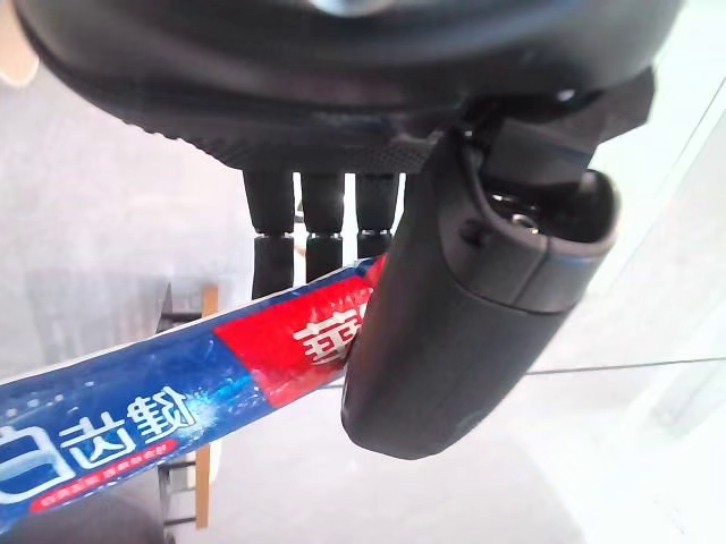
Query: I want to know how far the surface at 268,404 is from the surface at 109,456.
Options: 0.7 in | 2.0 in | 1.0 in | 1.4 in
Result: 1.4 in
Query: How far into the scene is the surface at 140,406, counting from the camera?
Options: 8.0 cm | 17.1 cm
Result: 8.0 cm
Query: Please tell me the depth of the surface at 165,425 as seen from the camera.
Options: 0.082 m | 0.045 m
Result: 0.082 m
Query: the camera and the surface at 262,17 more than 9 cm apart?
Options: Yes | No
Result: No
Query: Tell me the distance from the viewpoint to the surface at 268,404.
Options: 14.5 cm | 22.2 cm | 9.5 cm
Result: 9.5 cm
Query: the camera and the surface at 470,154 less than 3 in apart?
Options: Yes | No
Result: Yes
